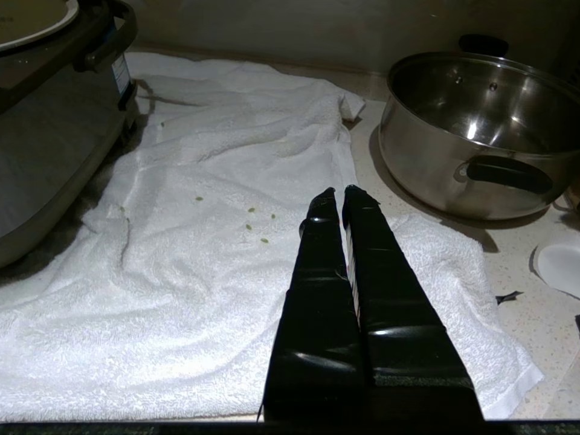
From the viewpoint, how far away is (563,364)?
32.3cm

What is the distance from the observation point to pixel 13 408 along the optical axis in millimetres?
283

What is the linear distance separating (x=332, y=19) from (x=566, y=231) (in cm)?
45.7

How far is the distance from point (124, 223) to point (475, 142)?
1.177ft

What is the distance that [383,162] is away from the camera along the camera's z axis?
51.7cm

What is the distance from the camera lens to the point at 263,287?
1.177 ft

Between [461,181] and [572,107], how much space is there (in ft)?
0.649

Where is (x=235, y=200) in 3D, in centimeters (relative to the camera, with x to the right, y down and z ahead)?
(-6.1, -1.9, 43.8)

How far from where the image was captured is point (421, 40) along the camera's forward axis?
1.979 ft

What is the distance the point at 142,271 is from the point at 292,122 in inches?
11.46

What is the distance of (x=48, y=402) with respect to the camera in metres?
0.285

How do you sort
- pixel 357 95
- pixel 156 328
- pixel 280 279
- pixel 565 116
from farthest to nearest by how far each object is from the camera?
pixel 357 95 → pixel 565 116 → pixel 280 279 → pixel 156 328

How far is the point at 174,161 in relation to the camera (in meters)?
0.480

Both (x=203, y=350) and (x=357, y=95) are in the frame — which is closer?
(x=203, y=350)

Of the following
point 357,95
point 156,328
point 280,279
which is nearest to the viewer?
point 156,328

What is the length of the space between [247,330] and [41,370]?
155 mm

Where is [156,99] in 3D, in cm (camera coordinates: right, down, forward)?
(-19.4, -17.2, 57.8)

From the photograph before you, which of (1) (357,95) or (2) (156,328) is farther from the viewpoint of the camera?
(1) (357,95)

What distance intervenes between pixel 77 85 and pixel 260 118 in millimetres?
235

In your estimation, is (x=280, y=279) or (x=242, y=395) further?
(x=280, y=279)

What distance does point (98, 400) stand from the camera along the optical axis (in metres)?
0.286

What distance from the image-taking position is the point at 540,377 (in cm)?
29.1

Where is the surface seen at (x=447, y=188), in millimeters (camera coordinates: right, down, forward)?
(174, -32, 417)
